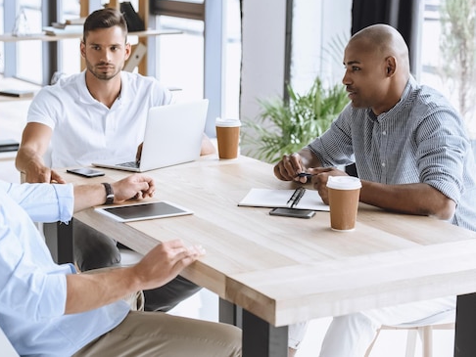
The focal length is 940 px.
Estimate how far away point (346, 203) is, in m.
2.264
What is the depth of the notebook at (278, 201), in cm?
256.6
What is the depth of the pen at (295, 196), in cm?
258.2
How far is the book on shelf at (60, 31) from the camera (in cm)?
607.0
